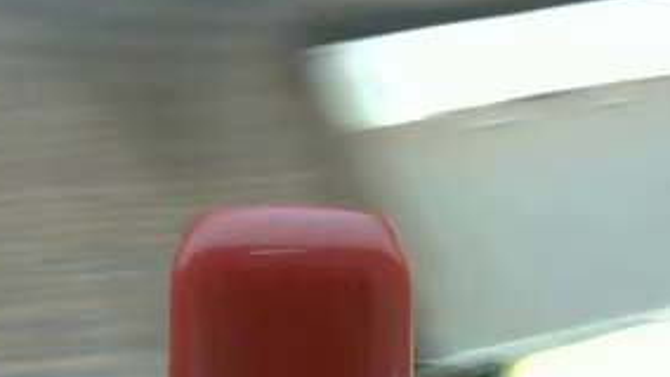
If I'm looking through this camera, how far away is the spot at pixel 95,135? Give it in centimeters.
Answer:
~32.8 centimeters
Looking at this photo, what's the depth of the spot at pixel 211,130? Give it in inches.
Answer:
~13.3 inches
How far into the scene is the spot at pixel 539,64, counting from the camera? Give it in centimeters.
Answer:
~34.5 centimeters
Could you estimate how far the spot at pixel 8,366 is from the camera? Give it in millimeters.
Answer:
~301 millimeters
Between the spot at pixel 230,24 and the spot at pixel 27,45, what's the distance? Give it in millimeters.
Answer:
~91 millimeters
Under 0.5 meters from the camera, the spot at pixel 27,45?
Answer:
Yes
